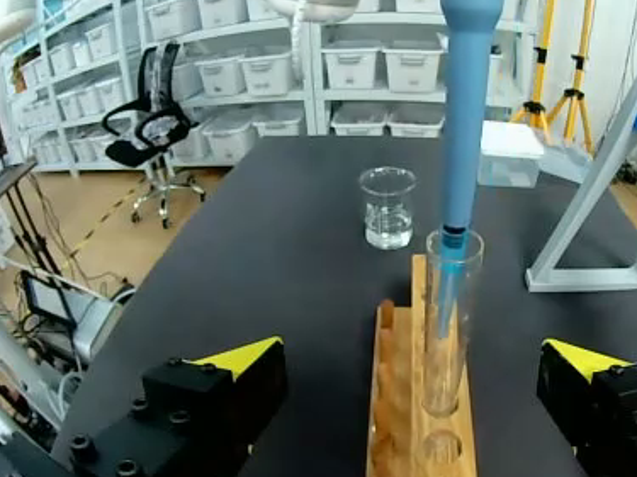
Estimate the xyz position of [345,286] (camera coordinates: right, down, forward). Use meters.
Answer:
(0.029, 0.052, 0.396)

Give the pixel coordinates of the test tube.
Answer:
(447, 330)

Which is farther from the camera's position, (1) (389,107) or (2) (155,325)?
(1) (389,107)

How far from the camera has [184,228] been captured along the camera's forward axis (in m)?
0.527

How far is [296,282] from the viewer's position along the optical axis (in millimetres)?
410

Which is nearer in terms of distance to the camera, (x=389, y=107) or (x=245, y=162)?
(x=245, y=162)

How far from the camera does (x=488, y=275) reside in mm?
371

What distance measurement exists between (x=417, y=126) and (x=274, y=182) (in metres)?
1.495

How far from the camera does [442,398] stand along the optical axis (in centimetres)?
16.9

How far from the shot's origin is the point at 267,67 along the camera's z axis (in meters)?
1.747

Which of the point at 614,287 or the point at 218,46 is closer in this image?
the point at 614,287

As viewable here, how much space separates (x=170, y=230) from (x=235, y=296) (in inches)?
67.44

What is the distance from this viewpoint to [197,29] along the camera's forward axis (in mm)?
1866

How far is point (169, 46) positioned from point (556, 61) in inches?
91.39

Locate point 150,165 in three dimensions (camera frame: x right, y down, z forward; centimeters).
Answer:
(-129.9, -50.9, 246.3)

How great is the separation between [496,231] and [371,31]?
1.935 metres

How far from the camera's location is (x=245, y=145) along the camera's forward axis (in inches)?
83.43

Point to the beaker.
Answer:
(386, 207)

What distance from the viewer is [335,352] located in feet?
1.077
